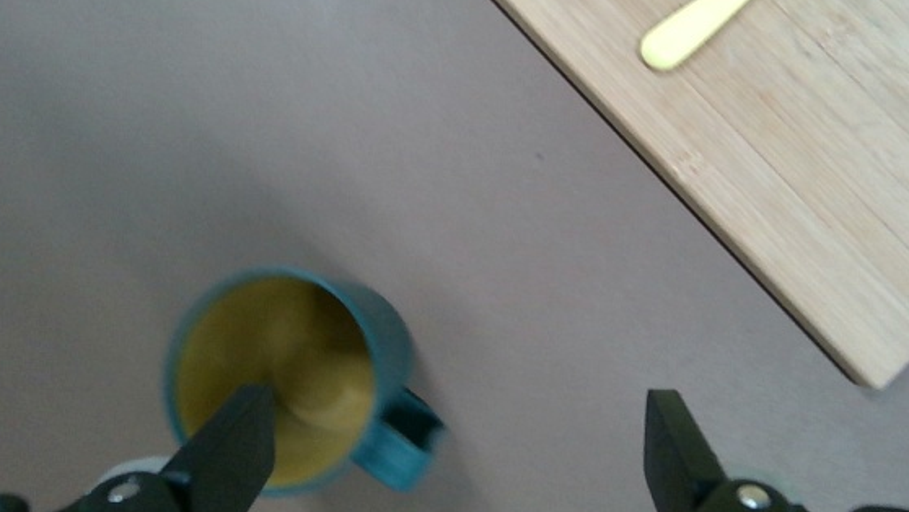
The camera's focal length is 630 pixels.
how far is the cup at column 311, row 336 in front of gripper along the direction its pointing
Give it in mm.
About 163 millimetres
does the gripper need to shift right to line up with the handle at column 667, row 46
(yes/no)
Yes
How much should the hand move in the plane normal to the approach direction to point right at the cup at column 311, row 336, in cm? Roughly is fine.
9 centimetres left, 3 centimetres down
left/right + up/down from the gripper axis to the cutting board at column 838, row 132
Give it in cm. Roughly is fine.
19 centimetres right, 7 centimetres up
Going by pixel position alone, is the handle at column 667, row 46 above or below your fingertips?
Above
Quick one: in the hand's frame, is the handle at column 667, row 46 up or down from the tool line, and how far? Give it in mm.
120 millimetres up
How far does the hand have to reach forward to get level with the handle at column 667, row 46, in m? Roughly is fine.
About 0.18 metres
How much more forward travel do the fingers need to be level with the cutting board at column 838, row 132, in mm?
About 174 millimetres
